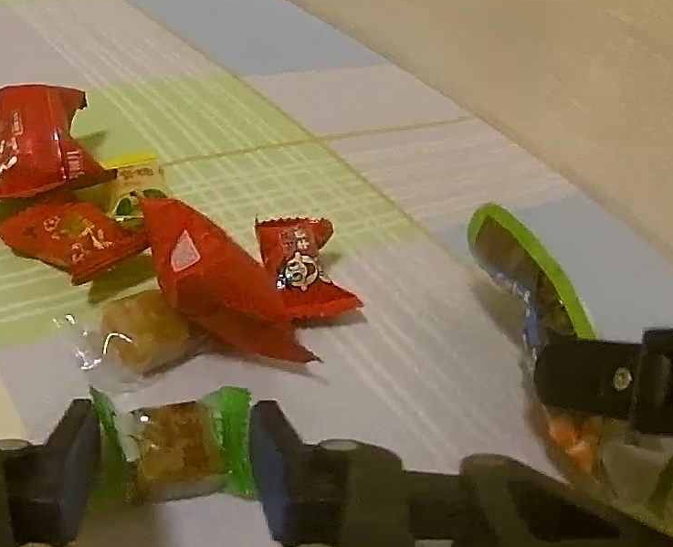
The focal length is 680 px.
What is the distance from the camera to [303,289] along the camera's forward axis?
21.7 centimetres

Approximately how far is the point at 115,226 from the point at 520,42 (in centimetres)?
25.5

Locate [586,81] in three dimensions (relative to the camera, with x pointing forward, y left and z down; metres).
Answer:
(0.332, -0.135, -0.096)

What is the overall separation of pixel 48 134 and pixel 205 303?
9.4 centimetres

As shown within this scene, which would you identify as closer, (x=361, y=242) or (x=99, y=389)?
(x=99, y=389)

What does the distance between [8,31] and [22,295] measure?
22.7cm

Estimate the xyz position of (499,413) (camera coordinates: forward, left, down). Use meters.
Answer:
(0.211, -0.053, 0.044)

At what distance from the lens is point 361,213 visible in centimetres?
27.8

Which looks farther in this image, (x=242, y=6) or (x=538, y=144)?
(x=242, y=6)

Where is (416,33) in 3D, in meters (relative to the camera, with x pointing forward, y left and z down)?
(0.407, -0.055, -0.147)

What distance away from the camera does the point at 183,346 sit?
0.191m

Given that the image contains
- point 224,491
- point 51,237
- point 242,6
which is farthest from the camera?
point 242,6

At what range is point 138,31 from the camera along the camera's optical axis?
375mm

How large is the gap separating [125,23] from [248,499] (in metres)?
0.322

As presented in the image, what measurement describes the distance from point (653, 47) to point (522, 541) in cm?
29.3

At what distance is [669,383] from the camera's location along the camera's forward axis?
0.382 ft

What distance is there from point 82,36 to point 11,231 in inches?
7.86

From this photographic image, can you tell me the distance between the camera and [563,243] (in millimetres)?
300

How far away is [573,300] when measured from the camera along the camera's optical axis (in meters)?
0.195

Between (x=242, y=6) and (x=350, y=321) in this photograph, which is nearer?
(x=350, y=321)

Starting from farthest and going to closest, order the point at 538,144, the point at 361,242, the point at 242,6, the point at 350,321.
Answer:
the point at 242,6 → the point at 538,144 → the point at 361,242 → the point at 350,321

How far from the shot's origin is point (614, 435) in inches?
6.45

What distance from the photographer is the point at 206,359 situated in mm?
197
